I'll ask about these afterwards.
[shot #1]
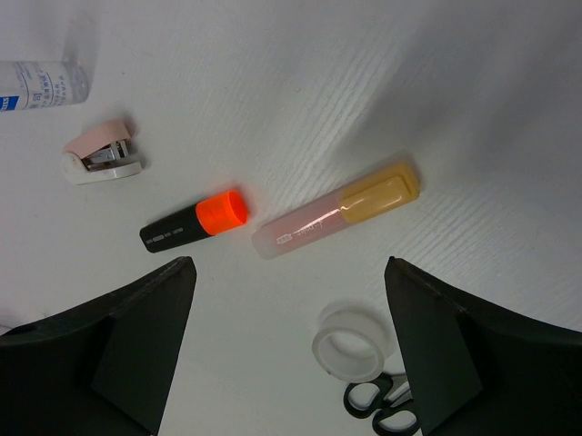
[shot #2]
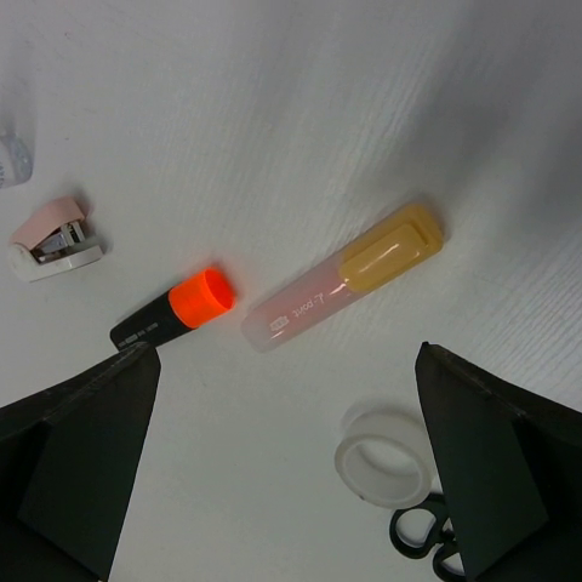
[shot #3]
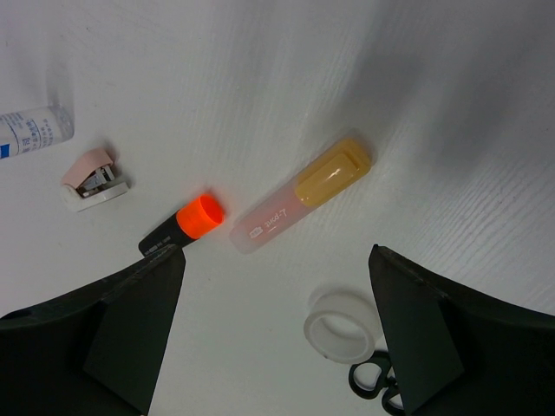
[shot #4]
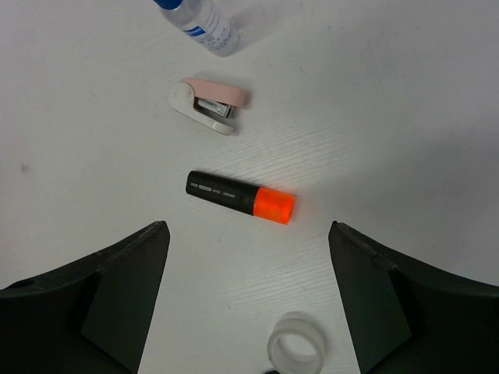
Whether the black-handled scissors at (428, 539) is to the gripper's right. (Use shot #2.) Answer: Yes.
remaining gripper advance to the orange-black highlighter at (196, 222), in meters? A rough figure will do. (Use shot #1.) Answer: Roughly 0.09 metres ahead of the tips.
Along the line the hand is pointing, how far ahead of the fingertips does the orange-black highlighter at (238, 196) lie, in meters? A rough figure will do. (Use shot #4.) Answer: Approximately 0.09 metres.
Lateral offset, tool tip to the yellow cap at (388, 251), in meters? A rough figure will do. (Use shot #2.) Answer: Estimate: 0.04 metres right.
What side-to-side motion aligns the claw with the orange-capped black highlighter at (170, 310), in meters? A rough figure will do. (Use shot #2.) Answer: 0.07 metres left to line up with the orange-capped black highlighter at (170, 310).
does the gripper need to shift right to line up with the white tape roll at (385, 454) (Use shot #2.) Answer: Yes.
